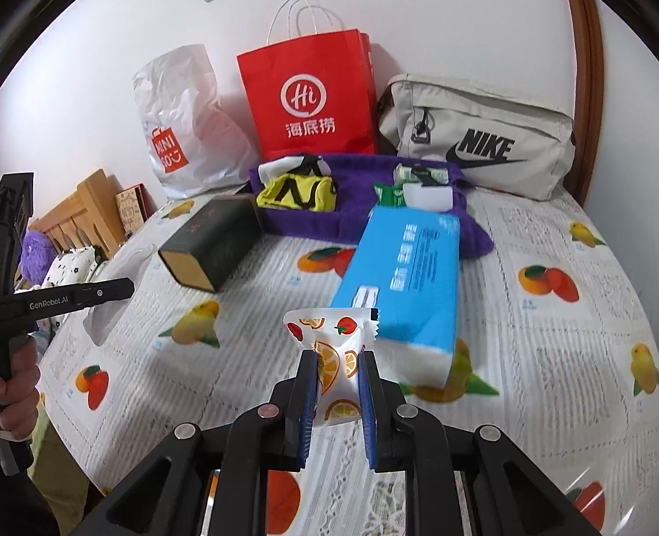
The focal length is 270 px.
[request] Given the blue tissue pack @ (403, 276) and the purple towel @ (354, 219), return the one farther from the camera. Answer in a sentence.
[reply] The more distant is the purple towel.
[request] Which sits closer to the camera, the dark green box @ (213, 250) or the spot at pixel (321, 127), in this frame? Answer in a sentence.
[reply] The dark green box @ (213, 250) is closer to the camera.
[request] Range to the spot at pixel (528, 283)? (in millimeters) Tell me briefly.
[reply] Approximately 234 millimetres.
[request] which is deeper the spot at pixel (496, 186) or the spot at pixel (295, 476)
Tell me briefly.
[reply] Probably the spot at pixel (496, 186).
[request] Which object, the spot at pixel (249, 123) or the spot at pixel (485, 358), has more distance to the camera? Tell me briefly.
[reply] The spot at pixel (249, 123), by depth.
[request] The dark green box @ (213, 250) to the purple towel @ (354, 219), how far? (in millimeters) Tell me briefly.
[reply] Somewhere around 161 millimetres.
